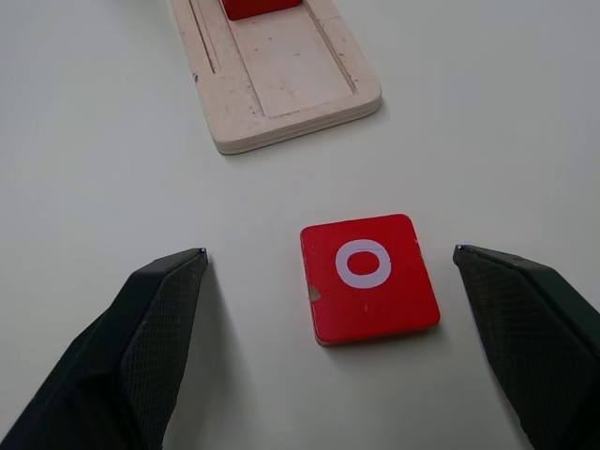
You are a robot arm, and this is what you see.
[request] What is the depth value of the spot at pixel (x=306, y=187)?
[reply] 0.113 m.
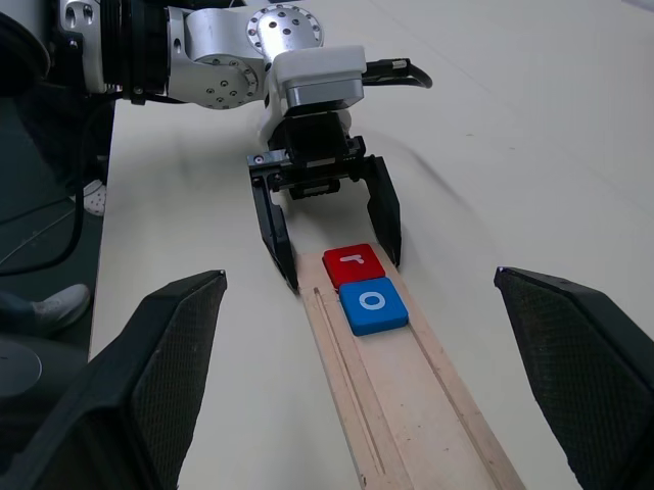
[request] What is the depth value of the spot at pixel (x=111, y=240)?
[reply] 0.284 m.
